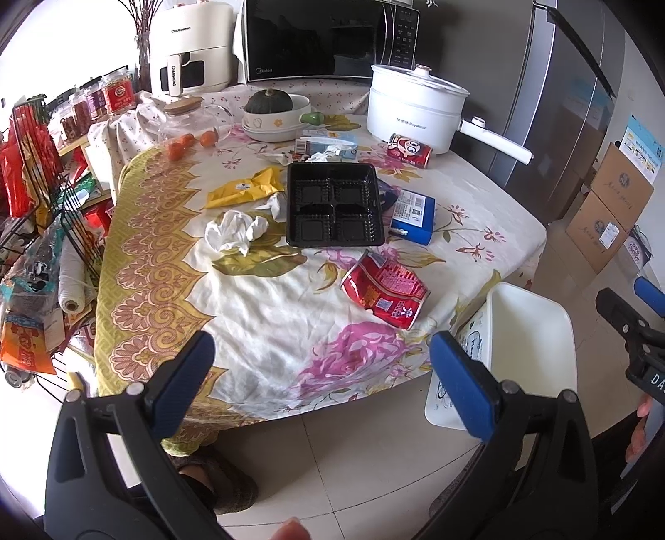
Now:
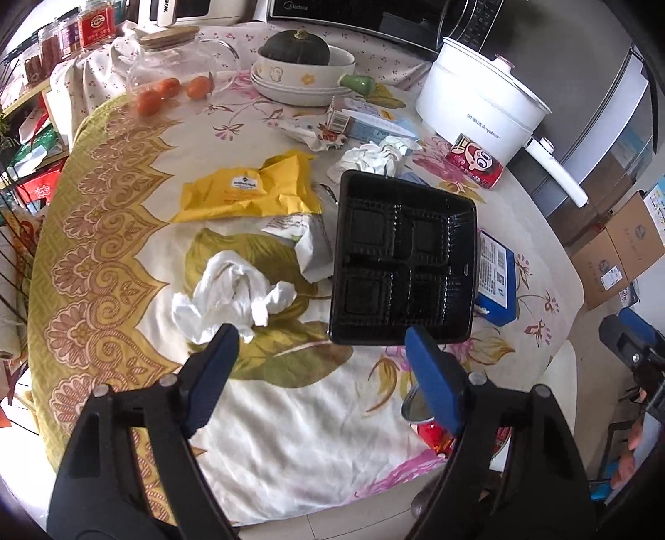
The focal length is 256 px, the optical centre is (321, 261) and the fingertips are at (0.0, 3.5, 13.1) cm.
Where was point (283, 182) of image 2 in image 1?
[263, 181]
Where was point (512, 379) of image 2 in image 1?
[445, 279]
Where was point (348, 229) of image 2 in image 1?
[298, 195]
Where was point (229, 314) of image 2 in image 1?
[235, 239]
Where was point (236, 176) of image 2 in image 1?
[238, 184]
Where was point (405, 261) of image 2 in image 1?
[330, 203]
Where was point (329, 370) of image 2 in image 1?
[292, 267]
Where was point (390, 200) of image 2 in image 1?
[323, 177]
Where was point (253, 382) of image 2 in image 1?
[247, 276]
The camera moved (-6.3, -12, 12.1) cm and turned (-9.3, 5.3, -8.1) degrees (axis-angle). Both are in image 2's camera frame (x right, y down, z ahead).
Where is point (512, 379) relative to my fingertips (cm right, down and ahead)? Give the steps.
Same point in image 1: (445, 279)
Lens distortion: too large to triangulate
Depth ≈ 17.6 cm
Right of the camera ≈ 18.4 cm
Down from the camera ≈ 11.3 cm
Offset = (right, down, depth) − fingertips = (18.4, 11.3, 17.6) − (0.0, 3.5, 13.1) = (18.4, 7.8, 4.5) cm
If I closed now, would that point be between the fingertips? no
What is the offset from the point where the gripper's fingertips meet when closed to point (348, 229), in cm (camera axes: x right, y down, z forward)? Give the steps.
Same point in image 1: (298, 195)
Lens distortion: small
Without the rotation = (298, 195) rotated by (9.3, -5.3, 8.1) degrees = (285, 143)
Disparity in y = 143 − 229 = -86 px
Pixels from centre = 143 − 261 = -118 px
Depth = (focal length × move down − pixels from centre × move ahead) / disparity = (256 × (-12) − (-118) × 12.1) / (-86) = (-3072 − (-1427.8)) / (-86) = -1644.2 / (-86) = 19.1 cm
Right of the camera = (x − centre x) × depth / focal length = (348 − 321) × 19.1 / 256 = 2.0 cm
Down from the camera = (y − centre y) × depth / focal length = (229 − 261) × 19.1 / 256 = -2.4 cm
Offset = (right, down, depth) − fingertips = (2.0, -2.4, 19.1) − (0.0, 3.5, 13.1) = (2.0, -5.9, 6.0) cm
If I closed now, would that point be between the fingertips? no
